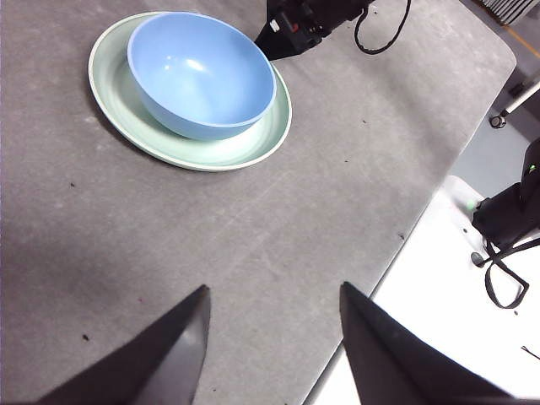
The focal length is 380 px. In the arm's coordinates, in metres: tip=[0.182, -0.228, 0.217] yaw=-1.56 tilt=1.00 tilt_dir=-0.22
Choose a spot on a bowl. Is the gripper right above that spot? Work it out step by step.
Bowl: at (200, 72)
Where the gripper would land: (187, 390)
Gap right in the picture ≈ -0.029 m (measured parallel to the ground, though from here the point appears right of the landing spot)
Gap up in the picture ≈ 0.311 m
Picture right, in the arm's axes = (cos(yaw), sin(yaw)) = (cos(-1.56), sin(-1.56)) = (0.011, -1.000)
Picture up, in the arm's axes = (-sin(yaw), cos(yaw)) = (1.000, 0.011)
Move = gap right × picture right + gap up × picture up = -0.029 × (0.011, -1.000) + 0.311 × (1.000, 0.011) = (0.311, 0.032) m
Goal = tip + move = (0.182, -0.228) + (0.311, 0.032) = (0.493, -0.196) m
Distance to move = √(0.311² + 0.032²) = 0.313 m
Lined up (within 0.02 m)? 0.313 ≥ 0.02, so no
